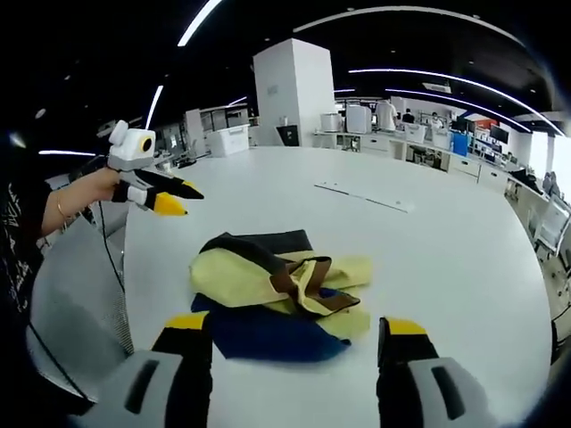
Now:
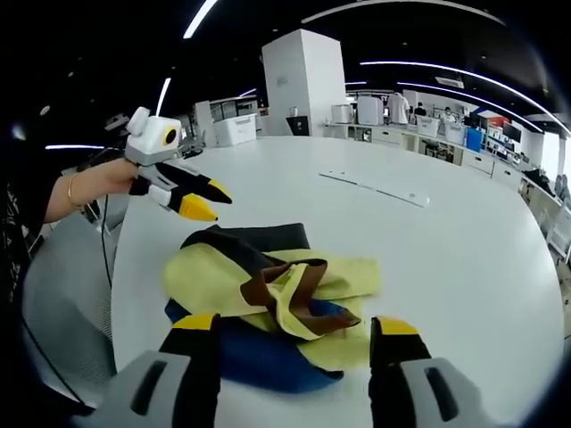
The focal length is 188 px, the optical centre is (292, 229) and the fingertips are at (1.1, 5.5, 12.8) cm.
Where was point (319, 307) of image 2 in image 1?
[327, 293]
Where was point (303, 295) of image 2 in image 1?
[314, 284]
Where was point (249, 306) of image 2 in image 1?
[276, 293]
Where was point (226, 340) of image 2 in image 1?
[251, 325]
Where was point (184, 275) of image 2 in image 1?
[210, 274]
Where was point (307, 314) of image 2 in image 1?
[319, 297]
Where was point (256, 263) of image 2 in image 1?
[272, 262]
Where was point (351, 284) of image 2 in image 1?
[349, 277]
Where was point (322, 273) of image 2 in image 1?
[328, 267]
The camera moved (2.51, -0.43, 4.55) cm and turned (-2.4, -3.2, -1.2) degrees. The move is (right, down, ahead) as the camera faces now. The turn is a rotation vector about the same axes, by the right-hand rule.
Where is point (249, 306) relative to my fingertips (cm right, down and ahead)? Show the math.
In image 1: (276, 293)
Lens distortion: too large to triangulate
Depth by eye ≈ 14.1 cm
Right of the camera ≈ -3.5 cm
Down from the camera ≈ 6.3 cm
From the fingertips = (right, down, depth) - fingertips = (-3.5, 6.3, 14.1) - (1.1, 5.5, 12.8) = (-4.6, 0.8, 1.3) cm
Would closing now pinch that exact spot? maybe
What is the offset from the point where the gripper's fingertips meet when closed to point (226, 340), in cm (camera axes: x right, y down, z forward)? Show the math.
In image 1: (251, 325)
Lens distortion: too large to triangulate
Depth by eye ≈ 13.3 cm
Right of the camera ≈ -5.7 cm
Down from the camera ≈ 9.5 cm
From the fingertips = (right, down, depth) - fingertips = (-5.7, 9.5, 13.3) - (1.1, 5.5, 12.8) = (-6.8, 4.0, 0.5) cm
Would closing now pinch that exact spot? no
